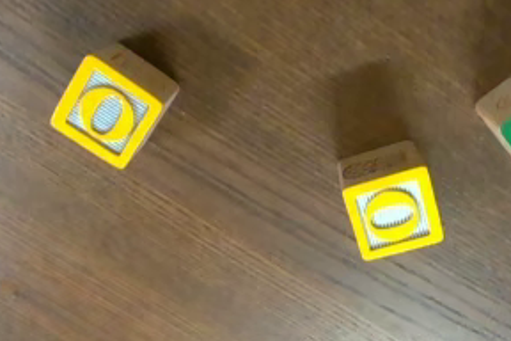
- How wide is the yellow cube at 385,178 where the fingers would close on it, in millimeters? Reply in plain English.
- Around 29 mm across.
- depth of the yellow cube at 385,178
Measure in millimeters. Reply in plain English.
- 199 mm, roughly.
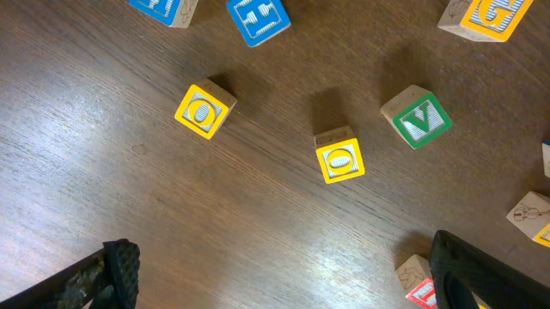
- How wide is the cube at 207,104 where the fingers would close on it, in millimeters? Reply in plain English.
- Around 31 mm across.
- depth of the cube at 207,104
Measure in millimeters. Reply in plain English.
- 195 mm, roughly.
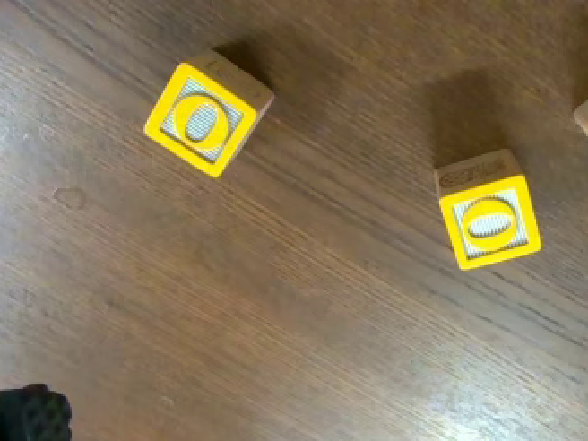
- depth of the cube at 483,187
Measure in millimeters. Reply in plain English.
- 199 mm, roughly.
